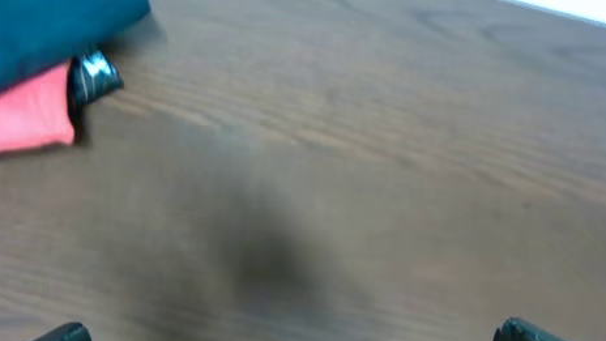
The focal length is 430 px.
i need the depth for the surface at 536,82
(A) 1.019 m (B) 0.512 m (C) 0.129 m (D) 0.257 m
B
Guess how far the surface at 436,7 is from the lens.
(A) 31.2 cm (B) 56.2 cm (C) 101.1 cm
B
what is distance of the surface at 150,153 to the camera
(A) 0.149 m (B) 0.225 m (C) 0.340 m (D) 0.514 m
C
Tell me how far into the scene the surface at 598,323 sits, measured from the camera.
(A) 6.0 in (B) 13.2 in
B
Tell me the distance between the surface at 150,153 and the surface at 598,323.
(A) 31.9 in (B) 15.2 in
B
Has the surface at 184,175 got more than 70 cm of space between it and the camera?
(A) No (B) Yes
A
